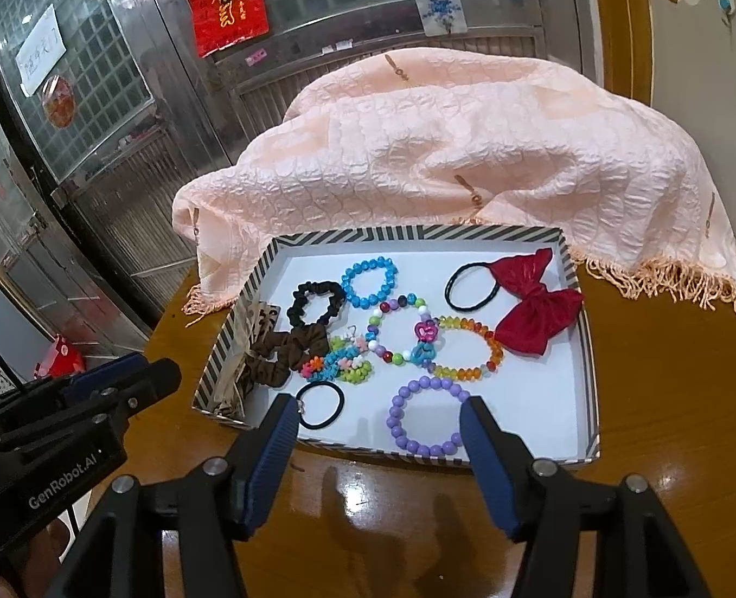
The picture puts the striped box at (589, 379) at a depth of 193 mm.
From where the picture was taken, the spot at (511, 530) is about 58 mm away.
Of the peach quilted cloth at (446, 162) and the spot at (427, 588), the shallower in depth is the spot at (427, 588).
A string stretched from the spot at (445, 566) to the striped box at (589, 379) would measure 166 mm.
